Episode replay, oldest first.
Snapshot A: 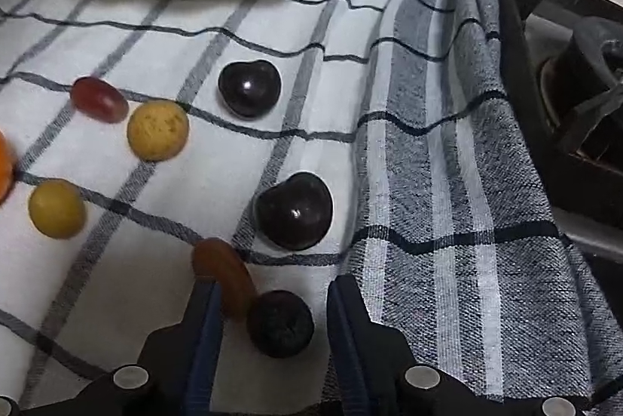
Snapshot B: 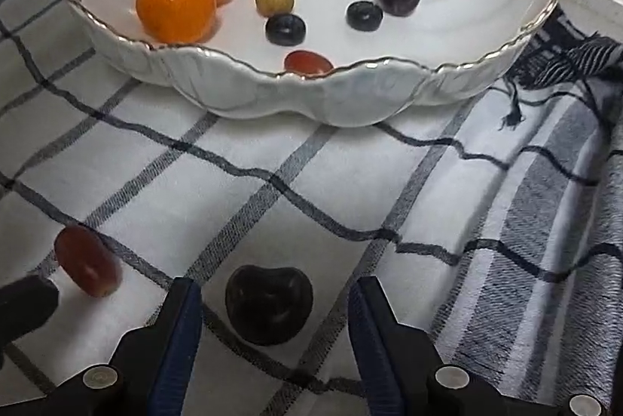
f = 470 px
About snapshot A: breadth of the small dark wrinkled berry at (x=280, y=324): 0.02 m.
